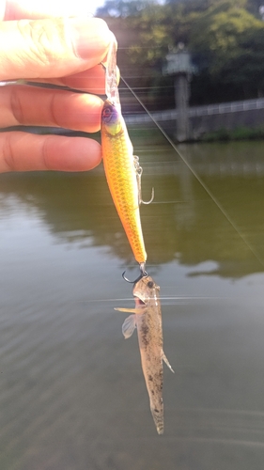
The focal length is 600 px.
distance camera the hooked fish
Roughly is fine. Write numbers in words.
Twenty-three centimetres
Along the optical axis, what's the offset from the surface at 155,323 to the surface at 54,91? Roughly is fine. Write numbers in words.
Five centimetres
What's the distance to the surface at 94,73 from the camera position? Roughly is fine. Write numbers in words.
Twenty-five centimetres
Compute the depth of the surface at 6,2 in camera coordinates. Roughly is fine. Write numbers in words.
Twenty-six centimetres
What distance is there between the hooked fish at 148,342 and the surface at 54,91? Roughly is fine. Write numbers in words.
Twelve centimetres
